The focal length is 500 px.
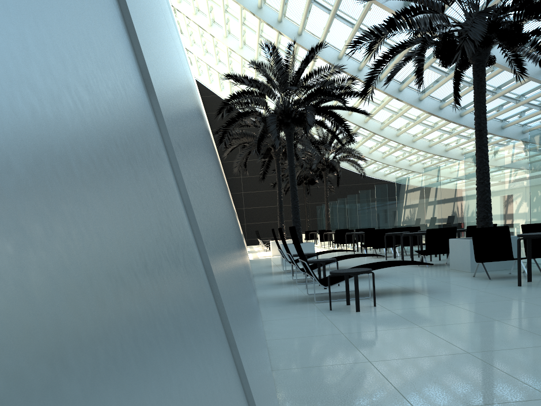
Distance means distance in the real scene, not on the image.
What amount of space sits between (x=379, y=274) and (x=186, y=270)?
32.7 feet

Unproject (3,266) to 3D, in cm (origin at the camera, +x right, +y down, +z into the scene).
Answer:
(-15, 4, 28)

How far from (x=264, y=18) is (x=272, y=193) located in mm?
19642

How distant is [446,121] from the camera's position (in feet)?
78.1

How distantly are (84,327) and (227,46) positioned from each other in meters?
29.2

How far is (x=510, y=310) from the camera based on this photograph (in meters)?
5.64

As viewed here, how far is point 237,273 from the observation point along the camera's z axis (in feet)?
10.4

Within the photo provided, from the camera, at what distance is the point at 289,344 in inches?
186

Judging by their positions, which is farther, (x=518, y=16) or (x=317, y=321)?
(x=518, y=16)

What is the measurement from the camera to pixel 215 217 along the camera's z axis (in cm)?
254

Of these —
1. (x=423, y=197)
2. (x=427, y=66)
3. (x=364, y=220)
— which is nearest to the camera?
(x=423, y=197)

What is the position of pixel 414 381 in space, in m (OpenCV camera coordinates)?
(1.00, 1.23, 3.33)

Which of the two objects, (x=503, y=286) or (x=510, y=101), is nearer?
(x=503, y=286)

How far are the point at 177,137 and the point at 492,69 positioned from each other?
18398 millimetres

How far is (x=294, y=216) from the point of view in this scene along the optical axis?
15.8 metres

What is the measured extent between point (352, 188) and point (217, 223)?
39024 mm

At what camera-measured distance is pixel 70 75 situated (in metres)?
0.61

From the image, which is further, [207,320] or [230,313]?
[230,313]

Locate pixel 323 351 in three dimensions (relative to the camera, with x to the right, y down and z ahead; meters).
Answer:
(0.48, 1.33, 4.38)

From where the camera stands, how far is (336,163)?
28.0 m

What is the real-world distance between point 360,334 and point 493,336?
1.23 metres

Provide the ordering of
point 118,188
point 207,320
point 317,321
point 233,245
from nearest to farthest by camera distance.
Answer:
point 118,188 → point 207,320 → point 233,245 → point 317,321

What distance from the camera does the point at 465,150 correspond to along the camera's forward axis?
2869 centimetres
